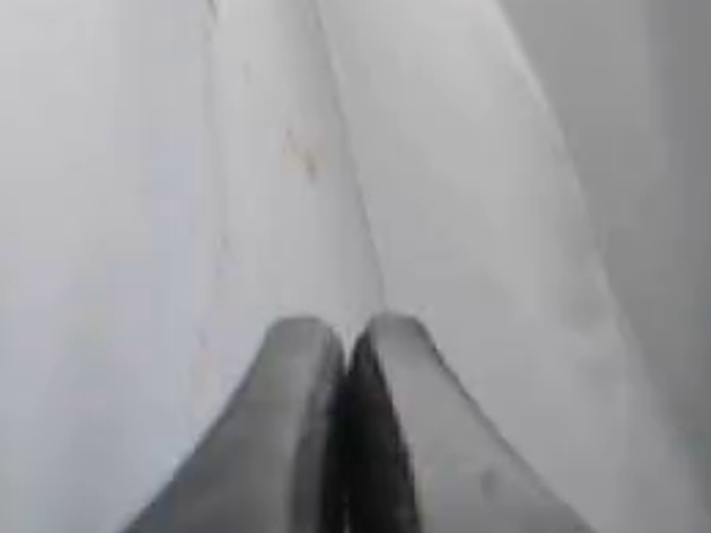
how far away is the spot at [105, 287] from the camera in this shot
Use cm. Just the number. 92
How far is the spot at [602, 20] from me, looking through this camera in cm? Just the number. 96
I want to know how far the spot at [102, 490] is from the camera. Use cm. Just the number. 93
